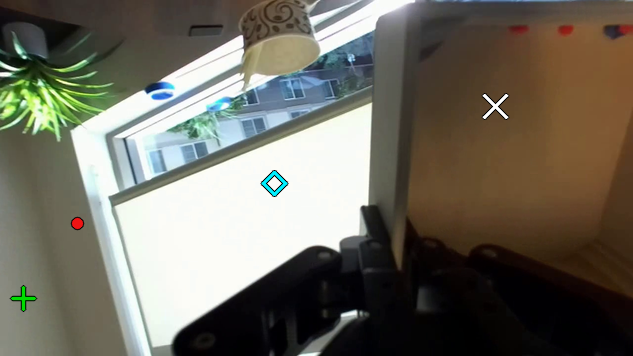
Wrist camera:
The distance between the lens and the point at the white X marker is 19.2 cm.
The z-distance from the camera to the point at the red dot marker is 109.5 cm.
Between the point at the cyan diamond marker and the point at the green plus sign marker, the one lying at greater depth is the point at the green plus sign marker.
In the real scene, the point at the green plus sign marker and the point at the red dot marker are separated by 26.0 cm, point to point.
